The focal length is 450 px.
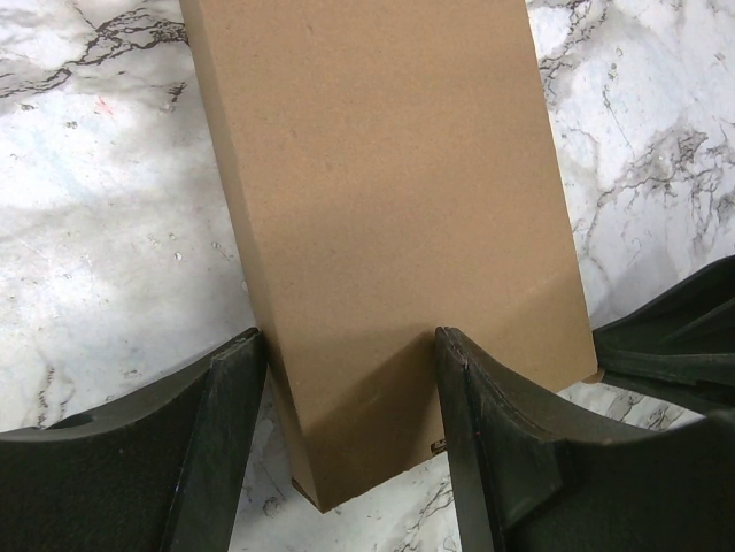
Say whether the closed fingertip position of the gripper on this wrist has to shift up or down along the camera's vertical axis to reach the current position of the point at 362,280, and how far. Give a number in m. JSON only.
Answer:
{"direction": "up", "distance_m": 0.019}

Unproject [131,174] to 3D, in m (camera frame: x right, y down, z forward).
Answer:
(-0.074, -0.033, 0.138)

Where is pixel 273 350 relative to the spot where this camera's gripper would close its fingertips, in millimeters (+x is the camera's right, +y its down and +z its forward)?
(-22, 2, -13)

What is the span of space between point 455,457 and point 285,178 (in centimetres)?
9.0

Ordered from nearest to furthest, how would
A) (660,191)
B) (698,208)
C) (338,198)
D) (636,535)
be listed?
(636,535) → (338,198) → (660,191) → (698,208)

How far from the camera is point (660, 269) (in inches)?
10.67

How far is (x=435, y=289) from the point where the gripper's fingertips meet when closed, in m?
0.03

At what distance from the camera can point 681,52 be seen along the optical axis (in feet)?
0.98

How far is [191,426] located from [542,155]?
0.16 m

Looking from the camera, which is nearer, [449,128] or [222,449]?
[222,449]

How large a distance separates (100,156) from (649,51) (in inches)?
12.33

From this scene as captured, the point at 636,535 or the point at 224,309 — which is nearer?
the point at 636,535

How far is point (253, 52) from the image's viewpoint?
129 mm

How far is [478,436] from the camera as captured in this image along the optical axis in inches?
3.65

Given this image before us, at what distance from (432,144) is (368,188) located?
0.03 m

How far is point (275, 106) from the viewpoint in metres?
0.13

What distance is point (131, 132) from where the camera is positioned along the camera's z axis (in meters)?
0.14

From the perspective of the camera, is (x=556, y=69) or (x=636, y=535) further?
(x=556, y=69)

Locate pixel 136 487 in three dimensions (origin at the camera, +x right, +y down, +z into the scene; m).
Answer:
(-0.035, 0.030, 0.065)

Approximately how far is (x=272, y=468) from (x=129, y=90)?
13.1 centimetres

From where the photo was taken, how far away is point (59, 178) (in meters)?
0.13

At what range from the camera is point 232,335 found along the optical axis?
15.0cm

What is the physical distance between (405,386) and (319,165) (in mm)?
74

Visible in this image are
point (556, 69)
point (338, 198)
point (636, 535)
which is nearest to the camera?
point (636, 535)

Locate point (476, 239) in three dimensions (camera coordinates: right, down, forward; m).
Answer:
(0.037, -0.015, 0.160)

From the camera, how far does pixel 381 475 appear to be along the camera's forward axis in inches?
5.52

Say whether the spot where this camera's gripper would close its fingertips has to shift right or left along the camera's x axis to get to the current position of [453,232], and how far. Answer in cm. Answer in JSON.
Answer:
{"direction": "right", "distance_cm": 3.5}
